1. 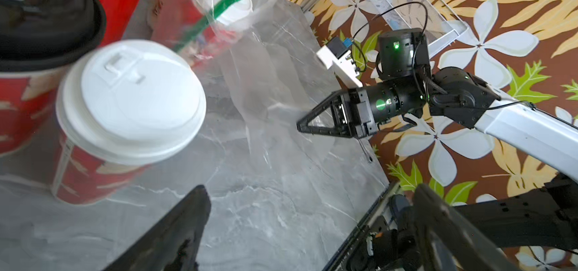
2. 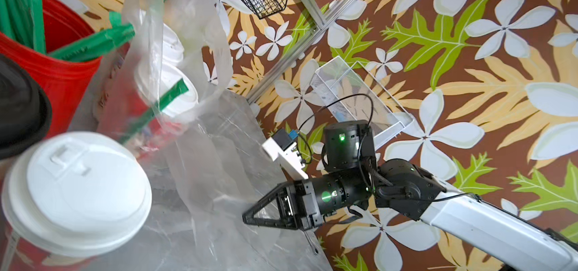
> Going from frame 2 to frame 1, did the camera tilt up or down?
Down.
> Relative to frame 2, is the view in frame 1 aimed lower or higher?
Lower.
